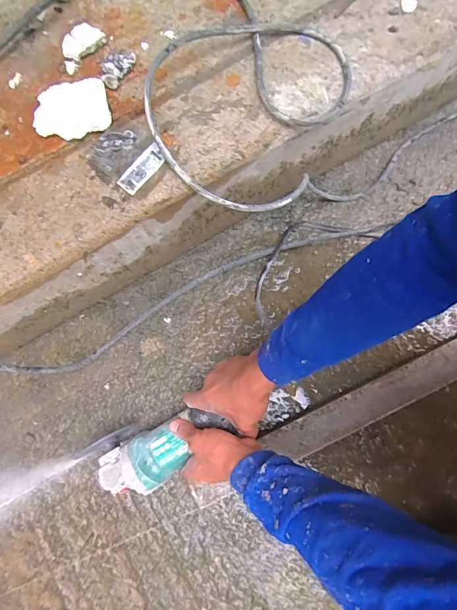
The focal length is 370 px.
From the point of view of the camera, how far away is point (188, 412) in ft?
1.65

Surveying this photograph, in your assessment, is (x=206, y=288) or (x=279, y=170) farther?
(x=206, y=288)

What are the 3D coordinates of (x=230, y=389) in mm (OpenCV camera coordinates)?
(3, 102, 449)

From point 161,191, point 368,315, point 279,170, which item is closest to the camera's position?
point 368,315

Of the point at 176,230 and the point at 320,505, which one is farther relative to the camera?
the point at 176,230

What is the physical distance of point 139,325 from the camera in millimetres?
595

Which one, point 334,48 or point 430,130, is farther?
point 430,130

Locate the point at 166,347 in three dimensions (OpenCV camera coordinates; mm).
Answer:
(-98, 67, 591)

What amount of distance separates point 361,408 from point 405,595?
29.4 centimetres

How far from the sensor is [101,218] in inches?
17.06

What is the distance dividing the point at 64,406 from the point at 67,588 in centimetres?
25.1

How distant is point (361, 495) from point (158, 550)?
1.144ft

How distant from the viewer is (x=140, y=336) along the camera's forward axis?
59.4 cm

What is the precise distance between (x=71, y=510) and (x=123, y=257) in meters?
0.38

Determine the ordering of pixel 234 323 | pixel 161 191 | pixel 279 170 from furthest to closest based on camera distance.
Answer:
pixel 234 323 → pixel 279 170 → pixel 161 191

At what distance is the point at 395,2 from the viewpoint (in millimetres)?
460

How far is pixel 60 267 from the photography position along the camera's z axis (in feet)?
1.44

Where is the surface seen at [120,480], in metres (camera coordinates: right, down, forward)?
(-0.142, 0.231, 0.491)

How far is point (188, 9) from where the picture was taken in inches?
18.40

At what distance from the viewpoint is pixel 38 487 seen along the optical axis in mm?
554

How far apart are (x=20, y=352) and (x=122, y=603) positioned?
39.5cm

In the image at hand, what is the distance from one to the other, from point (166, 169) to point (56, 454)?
44.5cm

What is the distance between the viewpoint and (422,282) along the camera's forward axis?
29.4 centimetres
